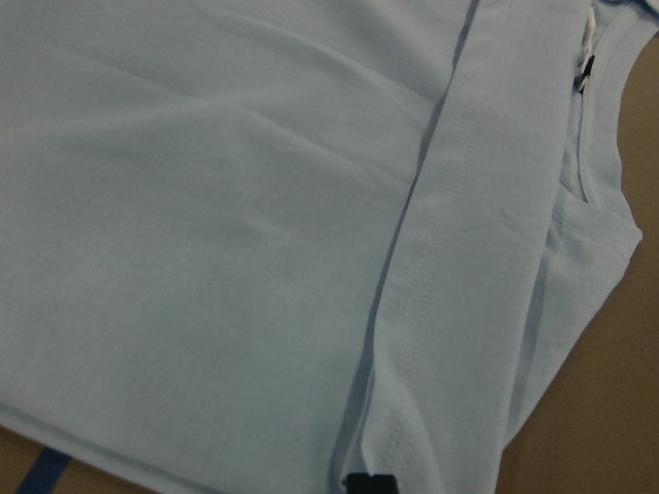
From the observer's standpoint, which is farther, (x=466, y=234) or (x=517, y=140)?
(x=517, y=140)

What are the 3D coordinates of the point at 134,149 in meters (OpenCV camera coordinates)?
(-0.083, -0.040, 0.201)

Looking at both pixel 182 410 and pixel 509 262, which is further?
pixel 509 262

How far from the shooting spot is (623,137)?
0.842ft

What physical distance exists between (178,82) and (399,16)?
0.122 meters

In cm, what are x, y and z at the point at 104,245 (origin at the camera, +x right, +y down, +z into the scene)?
(-8.8, 0.0, 18.5)

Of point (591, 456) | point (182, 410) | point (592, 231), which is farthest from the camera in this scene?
point (592, 231)

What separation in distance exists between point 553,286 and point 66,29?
25.0cm

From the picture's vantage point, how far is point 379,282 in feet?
0.662

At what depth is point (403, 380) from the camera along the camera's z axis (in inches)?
7.16

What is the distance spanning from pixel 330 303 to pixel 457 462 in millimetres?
76

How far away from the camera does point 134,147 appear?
20.2 cm

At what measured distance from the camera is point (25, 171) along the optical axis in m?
0.189

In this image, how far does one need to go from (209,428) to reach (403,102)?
171 millimetres

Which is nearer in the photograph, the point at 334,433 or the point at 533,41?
the point at 334,433

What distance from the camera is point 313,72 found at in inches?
9.15

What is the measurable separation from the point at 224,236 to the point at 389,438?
3.96 inches

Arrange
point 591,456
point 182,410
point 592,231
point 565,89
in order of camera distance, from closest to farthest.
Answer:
point 182,410 → point 591,456 → point 592,231 → point 565,89

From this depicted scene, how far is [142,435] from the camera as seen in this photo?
6.49 inches

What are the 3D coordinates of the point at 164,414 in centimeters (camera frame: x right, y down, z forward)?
(-5.9, 6.0, 16.9)

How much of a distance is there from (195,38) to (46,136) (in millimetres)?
81

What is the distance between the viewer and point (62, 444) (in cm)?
16.0

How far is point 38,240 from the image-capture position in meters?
0.181
